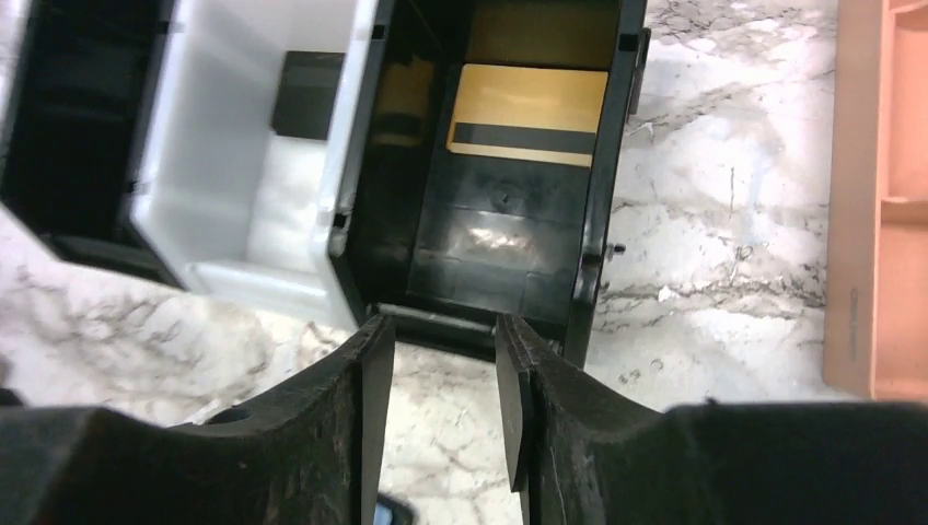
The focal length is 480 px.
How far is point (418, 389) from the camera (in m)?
0.281
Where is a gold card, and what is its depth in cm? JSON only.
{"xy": [526, 114], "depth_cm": 27.3}
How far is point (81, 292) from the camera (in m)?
0.364
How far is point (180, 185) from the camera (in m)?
0.265
